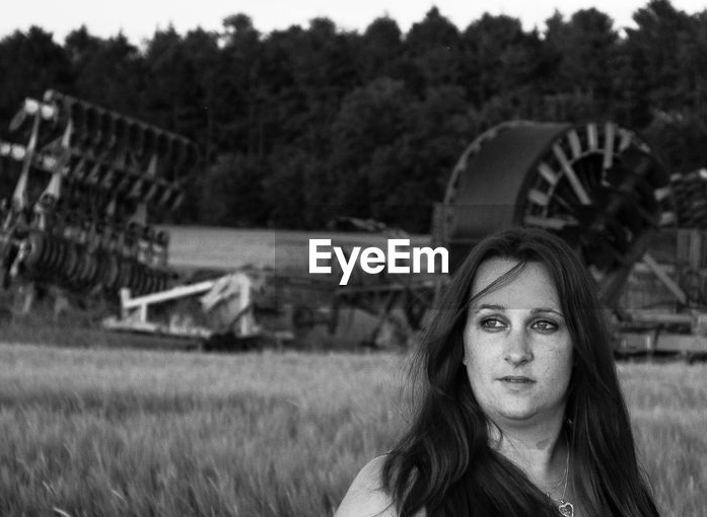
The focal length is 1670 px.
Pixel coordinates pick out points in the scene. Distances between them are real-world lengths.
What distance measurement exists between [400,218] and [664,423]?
1686 inches

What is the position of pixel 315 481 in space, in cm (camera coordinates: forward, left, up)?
(644, 14, -85)

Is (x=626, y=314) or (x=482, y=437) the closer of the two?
(x=482, y=437)

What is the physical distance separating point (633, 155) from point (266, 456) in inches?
698

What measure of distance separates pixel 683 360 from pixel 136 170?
13812 mm

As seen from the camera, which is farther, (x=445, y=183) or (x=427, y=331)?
(x=445, y=183)

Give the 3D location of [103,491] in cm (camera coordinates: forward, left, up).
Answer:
(673, 99, -93)

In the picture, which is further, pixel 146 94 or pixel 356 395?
pixel 146 94

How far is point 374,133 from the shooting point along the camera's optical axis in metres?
58.6

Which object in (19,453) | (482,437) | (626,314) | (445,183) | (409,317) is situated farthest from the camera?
(445,183)

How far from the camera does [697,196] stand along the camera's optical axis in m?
35.3

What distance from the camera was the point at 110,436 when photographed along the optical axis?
8220 mm

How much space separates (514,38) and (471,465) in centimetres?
6463

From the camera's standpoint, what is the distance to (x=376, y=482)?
264cm

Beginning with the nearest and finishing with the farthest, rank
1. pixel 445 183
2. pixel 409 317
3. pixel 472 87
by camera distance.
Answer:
1. pixel 409 317
2. pixel 445 183
3. pixel 472 87

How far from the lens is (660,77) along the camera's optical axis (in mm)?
60608

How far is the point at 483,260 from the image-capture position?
111 inches

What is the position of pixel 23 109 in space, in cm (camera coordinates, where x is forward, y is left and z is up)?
(3007, 582, 263)

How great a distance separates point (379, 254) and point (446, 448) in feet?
3.68

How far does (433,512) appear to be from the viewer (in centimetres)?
259

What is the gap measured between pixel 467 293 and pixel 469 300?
1 centimetres

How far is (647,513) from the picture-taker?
112 inches

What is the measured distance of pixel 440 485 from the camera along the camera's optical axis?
2616 millimetres
